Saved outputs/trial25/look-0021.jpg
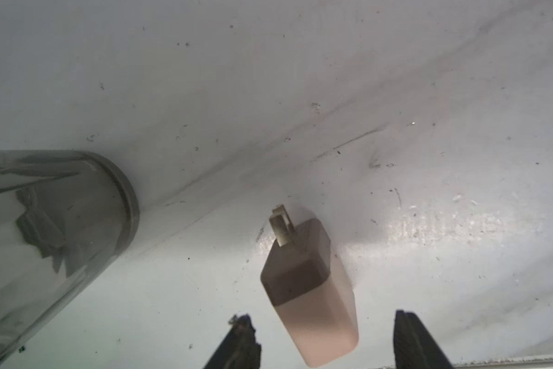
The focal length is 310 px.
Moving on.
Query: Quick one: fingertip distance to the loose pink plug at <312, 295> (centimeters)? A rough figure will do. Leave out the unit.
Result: 3
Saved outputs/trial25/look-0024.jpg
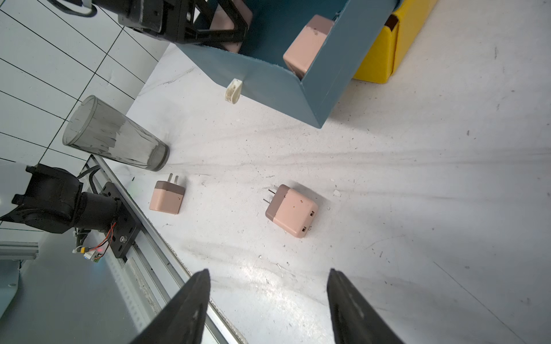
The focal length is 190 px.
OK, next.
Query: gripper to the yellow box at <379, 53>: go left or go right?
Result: right
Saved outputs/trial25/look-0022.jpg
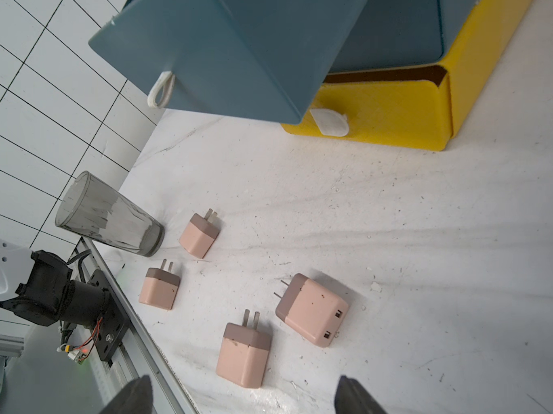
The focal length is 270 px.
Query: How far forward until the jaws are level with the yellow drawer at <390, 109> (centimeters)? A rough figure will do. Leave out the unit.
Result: 17
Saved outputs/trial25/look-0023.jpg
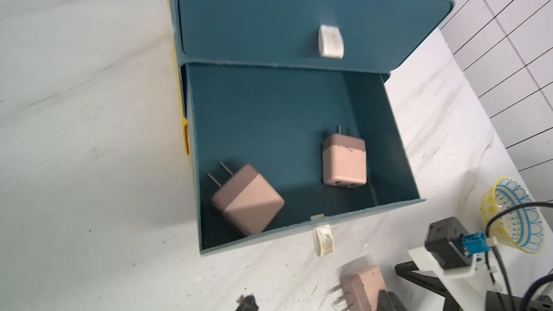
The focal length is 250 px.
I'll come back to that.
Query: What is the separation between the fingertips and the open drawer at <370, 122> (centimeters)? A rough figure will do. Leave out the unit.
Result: 21
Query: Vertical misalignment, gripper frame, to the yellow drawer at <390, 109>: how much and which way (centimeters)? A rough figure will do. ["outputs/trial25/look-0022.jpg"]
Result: up by 8
